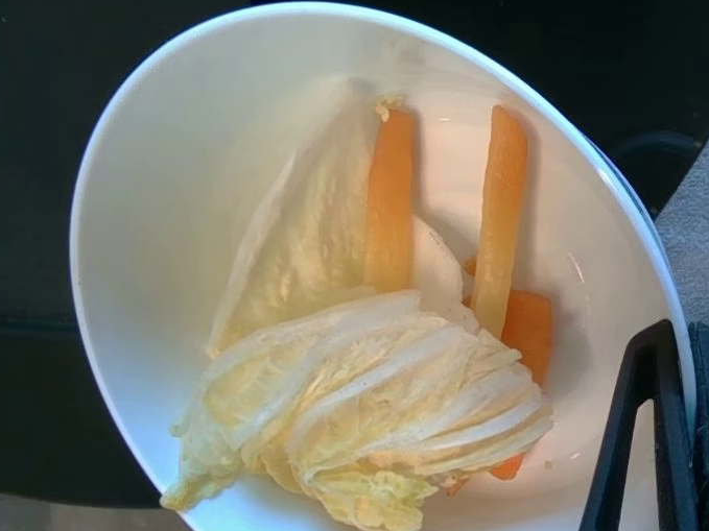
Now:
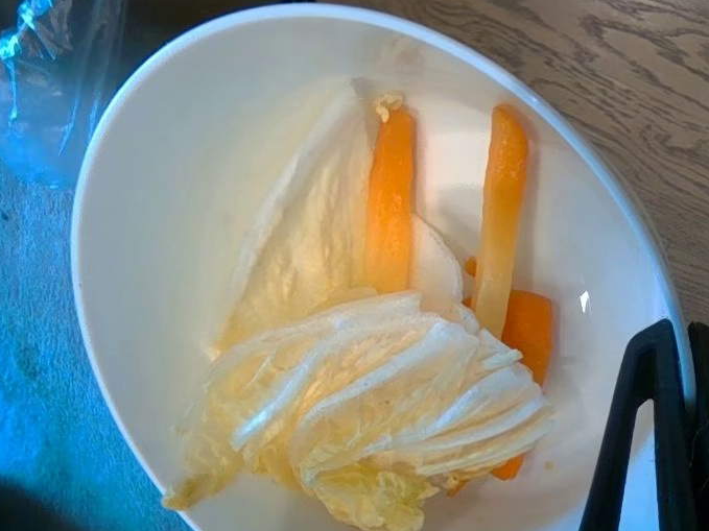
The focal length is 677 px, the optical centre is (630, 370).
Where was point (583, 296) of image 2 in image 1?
moved
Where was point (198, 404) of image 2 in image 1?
moved
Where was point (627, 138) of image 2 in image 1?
out of view
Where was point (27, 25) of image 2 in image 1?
out of view
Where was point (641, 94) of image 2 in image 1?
out of view
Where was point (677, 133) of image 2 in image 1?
out of view
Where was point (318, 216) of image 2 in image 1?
moved
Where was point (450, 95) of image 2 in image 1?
moved
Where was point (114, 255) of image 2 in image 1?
moved
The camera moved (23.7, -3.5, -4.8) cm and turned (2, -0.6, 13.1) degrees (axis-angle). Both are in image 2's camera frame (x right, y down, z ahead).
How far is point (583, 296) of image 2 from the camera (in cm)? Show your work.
Same point in image 1: it moved, so can't triangulate
Depth ≈ 15.3 cm
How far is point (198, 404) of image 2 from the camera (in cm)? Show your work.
Same point in image 1: it moved, so can't triangulate
Depth ≈ 14.2 cm
